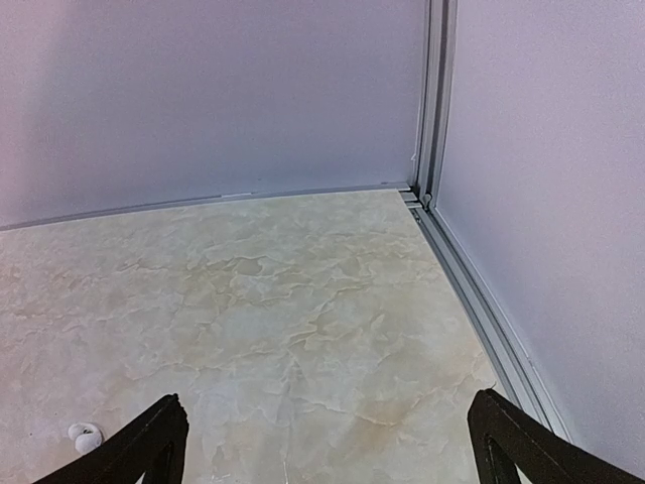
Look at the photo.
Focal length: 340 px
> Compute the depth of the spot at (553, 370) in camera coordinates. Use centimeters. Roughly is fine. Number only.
21
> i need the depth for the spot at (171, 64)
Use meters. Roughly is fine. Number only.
0.36
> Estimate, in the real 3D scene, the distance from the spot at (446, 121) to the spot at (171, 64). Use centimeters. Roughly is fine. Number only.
36
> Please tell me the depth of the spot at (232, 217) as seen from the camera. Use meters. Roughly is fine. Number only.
0.40
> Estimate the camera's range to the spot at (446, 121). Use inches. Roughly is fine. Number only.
16
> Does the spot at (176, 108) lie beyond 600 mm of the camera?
No.
